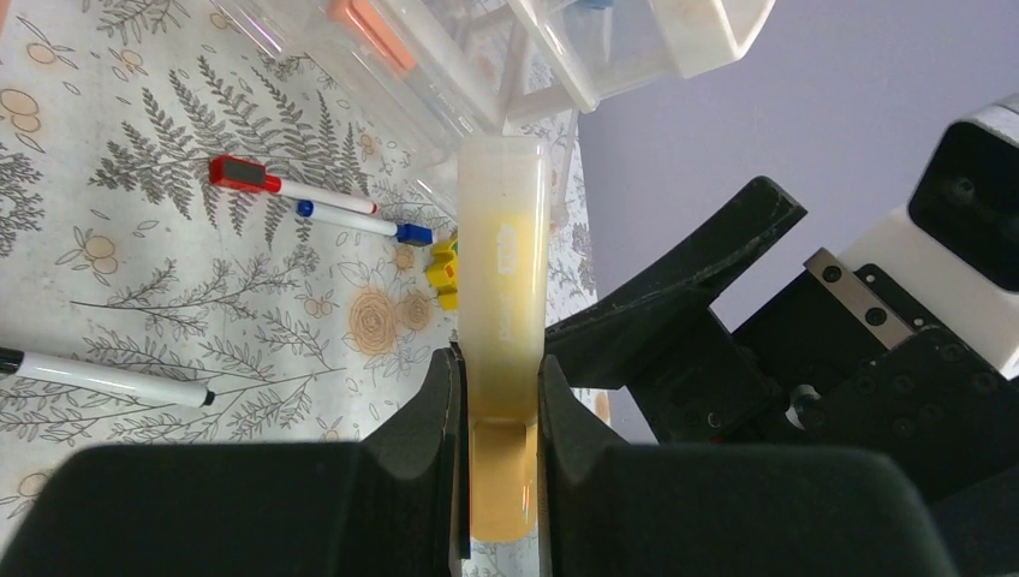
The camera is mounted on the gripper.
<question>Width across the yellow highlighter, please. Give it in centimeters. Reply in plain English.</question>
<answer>The yellow highlighter: about 2.3 cm.</answer>
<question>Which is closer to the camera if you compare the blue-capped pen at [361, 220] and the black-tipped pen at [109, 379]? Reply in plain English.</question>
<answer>The black-tipped pen is closer.</answer>
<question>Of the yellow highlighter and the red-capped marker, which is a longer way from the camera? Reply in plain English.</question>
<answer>The farther one is the red-capped marker.</answer>
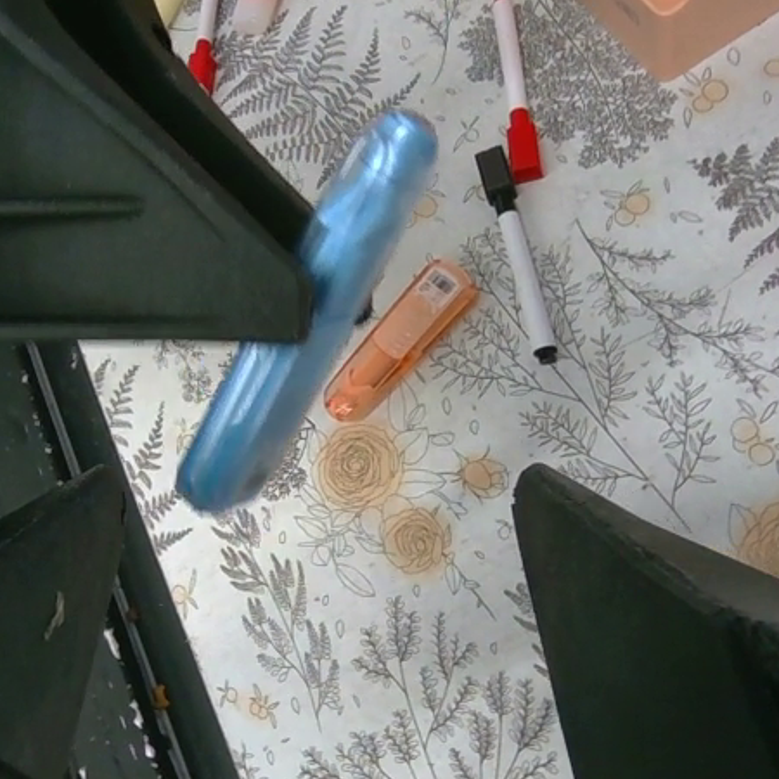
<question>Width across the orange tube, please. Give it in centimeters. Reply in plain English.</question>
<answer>The orange tube: about 2.5 cm.</answer>
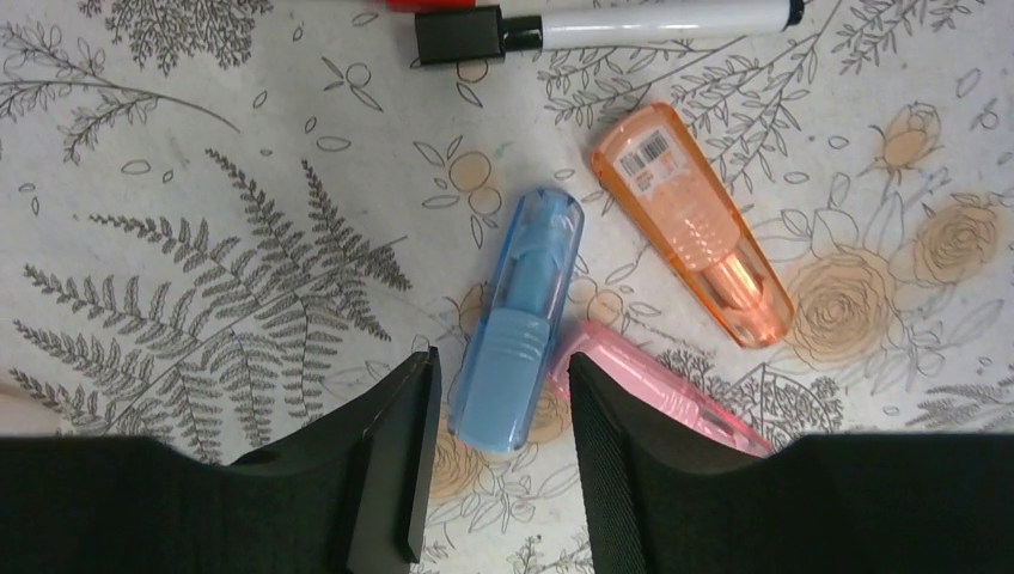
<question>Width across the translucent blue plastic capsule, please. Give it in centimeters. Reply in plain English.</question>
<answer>The translucent blue plastic capsule: about 2.3 cm.</answer>
